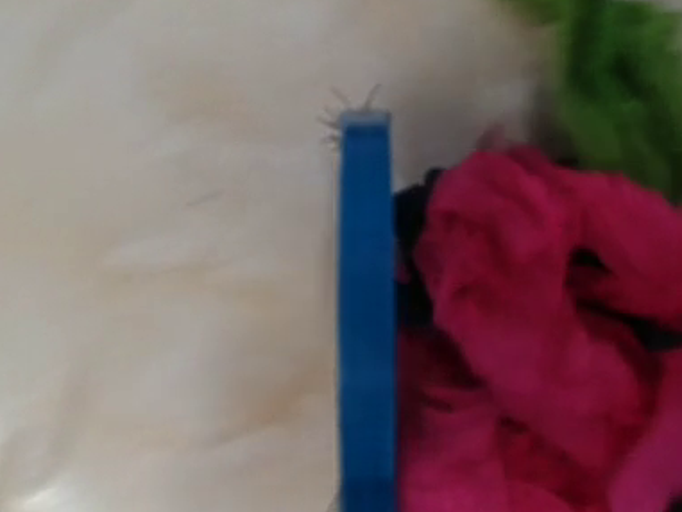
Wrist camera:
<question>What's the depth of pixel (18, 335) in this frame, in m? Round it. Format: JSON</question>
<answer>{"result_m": 0.21}</answer>
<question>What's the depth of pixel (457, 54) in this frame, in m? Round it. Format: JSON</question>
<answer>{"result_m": 0.21}</answer>
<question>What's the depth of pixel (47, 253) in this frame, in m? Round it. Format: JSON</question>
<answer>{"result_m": 0.20}</answer>
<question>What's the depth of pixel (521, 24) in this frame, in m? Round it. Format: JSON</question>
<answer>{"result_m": 0.21}</answer>
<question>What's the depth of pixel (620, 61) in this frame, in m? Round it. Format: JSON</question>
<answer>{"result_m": 0.19}</answer>
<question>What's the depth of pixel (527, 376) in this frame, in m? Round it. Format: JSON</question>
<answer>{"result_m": 0.17}</answer>
